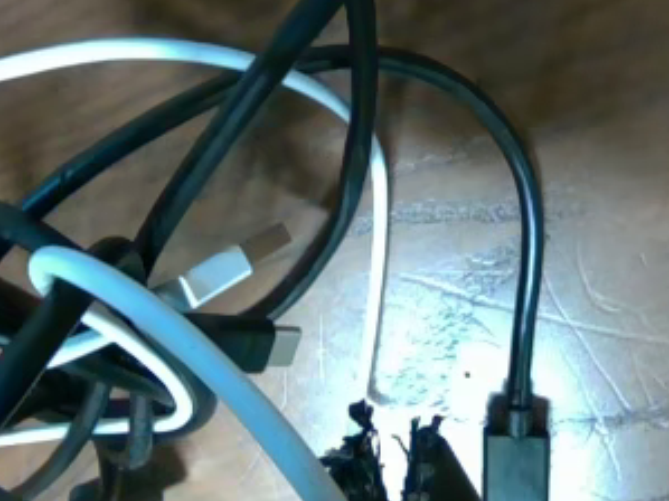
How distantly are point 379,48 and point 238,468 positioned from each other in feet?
0.359

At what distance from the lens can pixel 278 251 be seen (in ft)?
0.553

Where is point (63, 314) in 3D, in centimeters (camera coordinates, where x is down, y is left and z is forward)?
(0.8, 3.5, 9.5)

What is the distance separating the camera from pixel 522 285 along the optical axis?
156mm

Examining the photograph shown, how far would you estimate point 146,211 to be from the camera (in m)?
0.177

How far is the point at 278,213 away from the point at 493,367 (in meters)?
0.060

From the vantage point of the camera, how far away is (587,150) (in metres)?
0.146

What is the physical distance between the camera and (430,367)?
16.7 cm

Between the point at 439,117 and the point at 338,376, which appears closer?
the point at 439,117

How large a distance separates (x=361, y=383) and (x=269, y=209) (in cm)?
4.6

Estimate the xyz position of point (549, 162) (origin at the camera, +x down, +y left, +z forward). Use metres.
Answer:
(-0.018, -0.045, 0.149)

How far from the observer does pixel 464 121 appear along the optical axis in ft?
0.496

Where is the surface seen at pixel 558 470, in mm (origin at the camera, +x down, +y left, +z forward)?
(51, -52, 166)

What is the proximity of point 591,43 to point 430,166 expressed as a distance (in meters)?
0.041

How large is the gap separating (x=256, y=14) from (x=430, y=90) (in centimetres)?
4.1

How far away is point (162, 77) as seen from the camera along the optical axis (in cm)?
16.5

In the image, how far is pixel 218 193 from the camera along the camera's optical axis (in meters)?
0.169

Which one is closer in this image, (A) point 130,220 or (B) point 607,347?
(B) point 607,347

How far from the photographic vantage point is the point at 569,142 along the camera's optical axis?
0.481 feet

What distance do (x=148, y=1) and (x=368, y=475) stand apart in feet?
0.389
